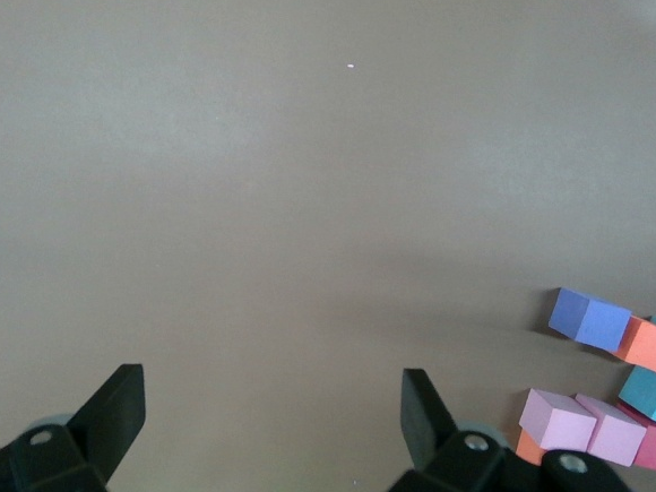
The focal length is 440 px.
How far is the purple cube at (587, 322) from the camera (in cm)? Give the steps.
Actual size ~ 6.1 cm
Opposite edges: (580, 342), (597, 299)
Size in pixels = sqrt((597 - 580)**2 + (342 - 299)**2) = 46 px
Depth = focal length * actual size / size in pixels = 440 * 6.1 / 46 = 58.3 cm
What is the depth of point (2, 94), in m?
0.602
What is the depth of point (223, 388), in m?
0.648
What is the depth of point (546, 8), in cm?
59.0
